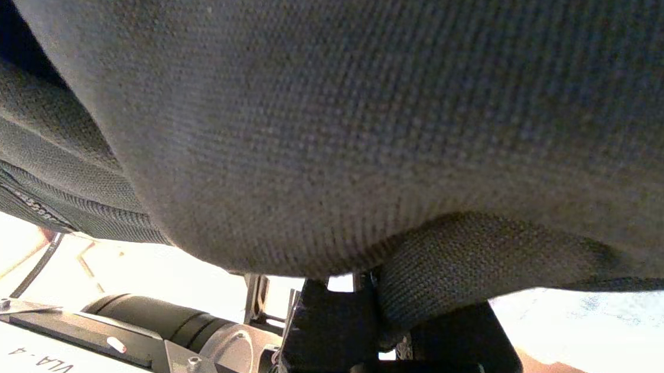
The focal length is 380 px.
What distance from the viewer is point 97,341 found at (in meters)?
0.341

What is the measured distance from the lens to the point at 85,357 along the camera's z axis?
325 mm

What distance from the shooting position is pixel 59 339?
1.118ft

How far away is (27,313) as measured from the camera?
365mm

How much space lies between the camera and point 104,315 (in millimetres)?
419

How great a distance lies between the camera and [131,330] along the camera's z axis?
0.373m

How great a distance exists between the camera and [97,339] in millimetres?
344
